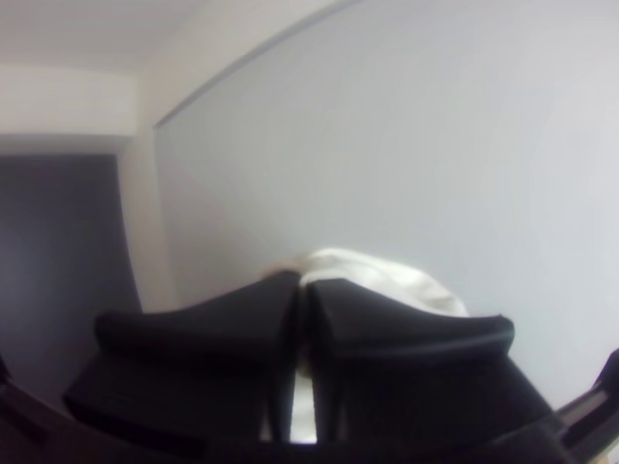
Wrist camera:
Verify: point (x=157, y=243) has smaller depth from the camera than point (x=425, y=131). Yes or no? No
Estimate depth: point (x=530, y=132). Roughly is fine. 18 inches
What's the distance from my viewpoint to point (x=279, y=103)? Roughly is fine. 31 inches
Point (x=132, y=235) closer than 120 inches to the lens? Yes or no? Yes
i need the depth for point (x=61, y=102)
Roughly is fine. 39 inches
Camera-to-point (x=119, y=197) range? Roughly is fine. 62 inches
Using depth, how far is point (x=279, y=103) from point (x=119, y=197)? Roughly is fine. 53 inches
